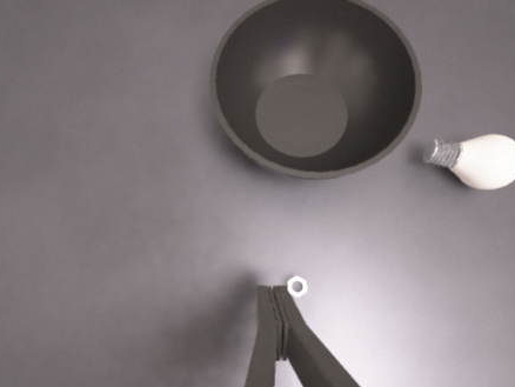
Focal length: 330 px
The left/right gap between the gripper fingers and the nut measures 2.2 cm to the right.
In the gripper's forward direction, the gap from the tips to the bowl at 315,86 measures 8.2 cm.
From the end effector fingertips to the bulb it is 13.2 cm.
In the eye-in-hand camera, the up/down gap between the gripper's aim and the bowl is 10.3 cm up.
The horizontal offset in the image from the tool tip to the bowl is 3.6 cm to the right.
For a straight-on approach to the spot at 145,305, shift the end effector 6.7 cm to the left and 2.0 cm down.
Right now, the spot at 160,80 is 15.7 cm from the gripper tips.
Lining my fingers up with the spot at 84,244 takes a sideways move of 10.5 cm to the left.
